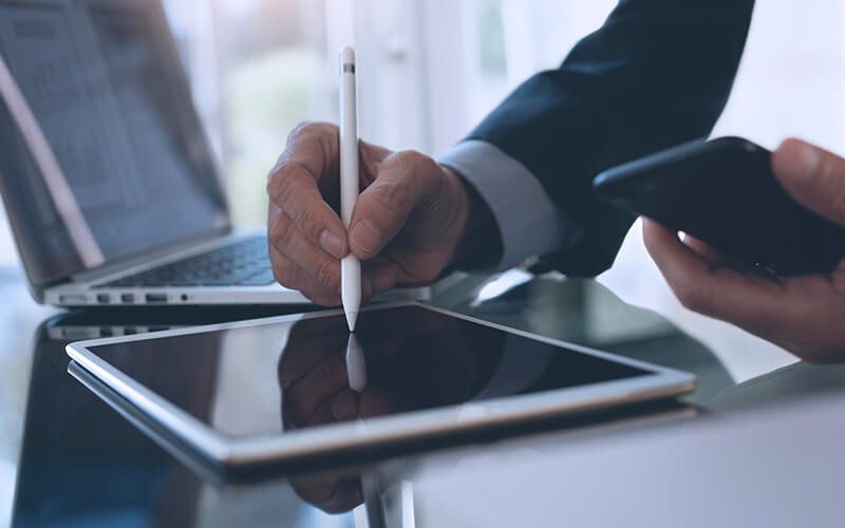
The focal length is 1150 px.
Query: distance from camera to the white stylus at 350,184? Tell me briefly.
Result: The camera is 70.4 cm from the white stylus at 350,184.
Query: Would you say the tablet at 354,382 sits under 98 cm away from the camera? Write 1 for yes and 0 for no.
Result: 1
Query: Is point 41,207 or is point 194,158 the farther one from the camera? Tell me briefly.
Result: Point 194,158, I'd say.
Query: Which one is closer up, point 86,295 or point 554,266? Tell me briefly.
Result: It looks like point 86,295 is nearer.
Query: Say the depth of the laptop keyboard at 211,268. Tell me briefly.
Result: Maybe 89.0 cm.
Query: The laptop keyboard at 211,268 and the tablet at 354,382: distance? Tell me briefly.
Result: About 36.4 cm, straight-line.
